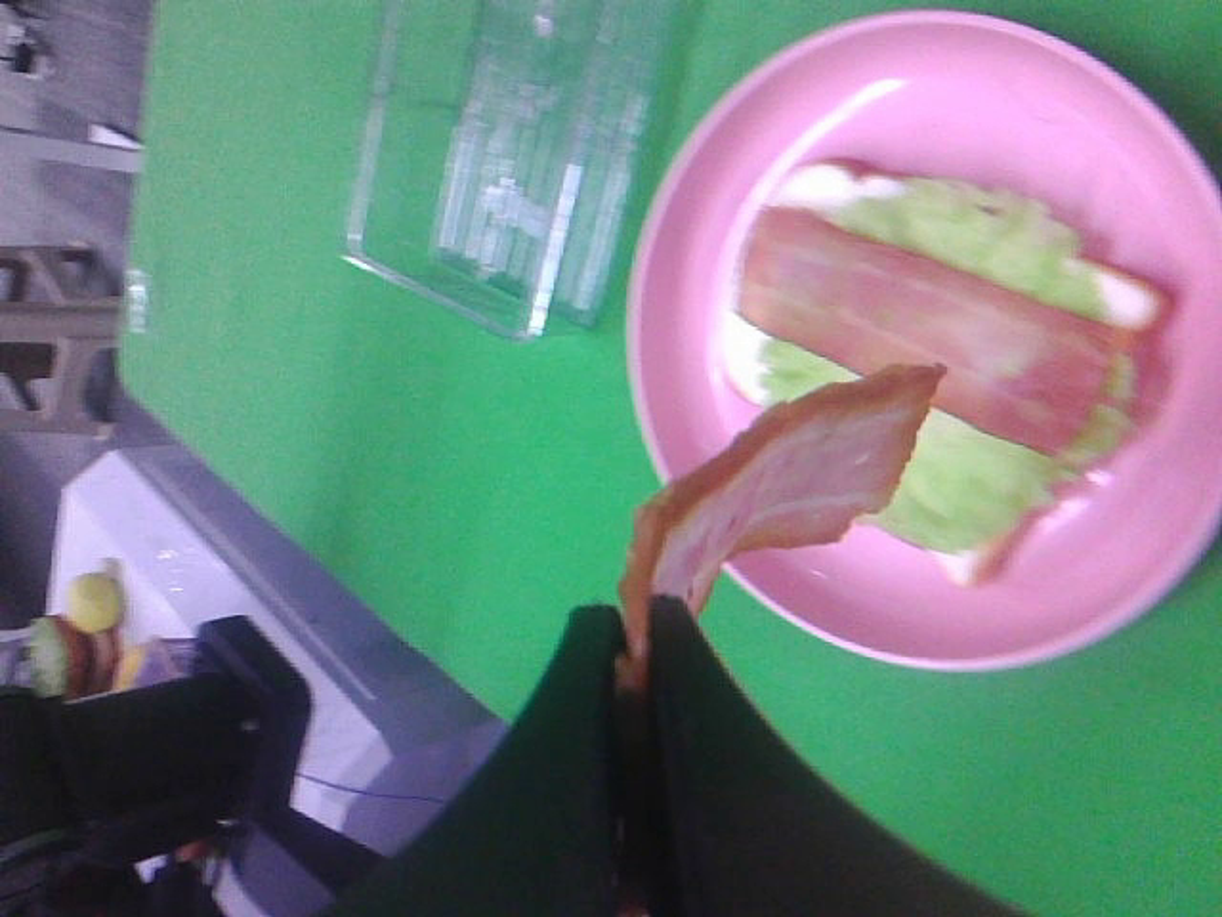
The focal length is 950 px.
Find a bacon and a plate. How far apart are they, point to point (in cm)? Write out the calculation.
Bacon: pixel (867, 304), depth ≈ 31.9 cm
Plate: pixel (986, 100), depth ≈ 31.3 cm
Gap across the image ≈ 7.5 cm
Depth gap = 31.9 - 31.3 = 0.6 cm
Distance = √(gap across the image² + depth gap²) = √(7.5² + 0.6²) = 7.5 cm
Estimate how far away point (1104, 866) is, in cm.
30.7
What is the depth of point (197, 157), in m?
0.651
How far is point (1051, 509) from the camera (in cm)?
30.5
